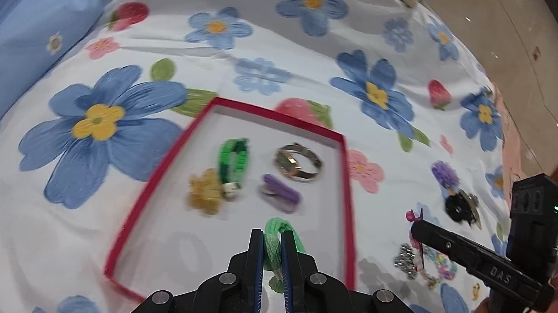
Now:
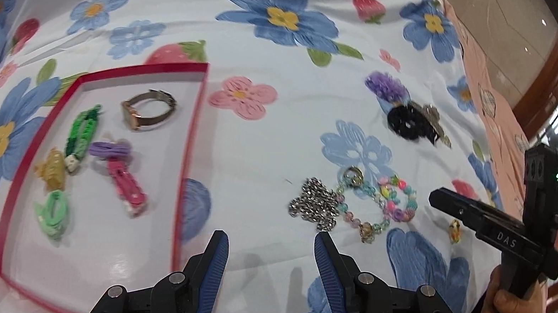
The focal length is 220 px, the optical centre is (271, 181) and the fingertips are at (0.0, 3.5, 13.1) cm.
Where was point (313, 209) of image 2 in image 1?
[406, 264]
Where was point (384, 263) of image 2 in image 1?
[439, 303]
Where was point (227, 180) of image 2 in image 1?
[363, 238]
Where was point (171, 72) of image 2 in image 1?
[309, 131]
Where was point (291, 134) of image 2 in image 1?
[394, 209]
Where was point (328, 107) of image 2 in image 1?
[412, 190]
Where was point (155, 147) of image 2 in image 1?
[311, 200]
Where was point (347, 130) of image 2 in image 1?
[422, 210]
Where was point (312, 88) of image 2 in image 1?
[403, 172]
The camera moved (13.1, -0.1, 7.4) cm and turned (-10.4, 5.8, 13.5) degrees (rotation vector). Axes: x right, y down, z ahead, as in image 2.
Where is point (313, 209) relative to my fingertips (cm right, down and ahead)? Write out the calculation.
Same point in image 1: (406, 264)
Lens distortion: too large to triangulate
Depth by eye ≈ 18.8 cm
Right of the camera = (x - centre x) * depth / focal length = (313 - 271) * 18.8 / 220 = 3.6 cm
Down from the camera = (y - centre y) * depth / focal length = (209 - 181) * 18.8 / 220 = 2.4 cm
Offset = (right, down, depth) - fingertips = (3.6, 2.4, 18.8) - (0.0, 3.5, 13.1) = (3.6, -1.1, 5.7) cm
Would closing now pinch that exact spot? no
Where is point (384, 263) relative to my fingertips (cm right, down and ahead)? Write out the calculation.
Same point in image 1: (439, 303)
Lens distortion: too large to triangulate
Depth by eye ≈ 16.1 cm
Right of the camera ≈ 9.8 cm
Down from the camera ≈ 7.1 cm
Offset = (right, down, depth) - fingertips = (9.8, 7.1, 16.1) - (0.0, 3.5, 13.1) = (9.8, 3.6, 3.0) cm
Would closing now pinch that exact spot? no
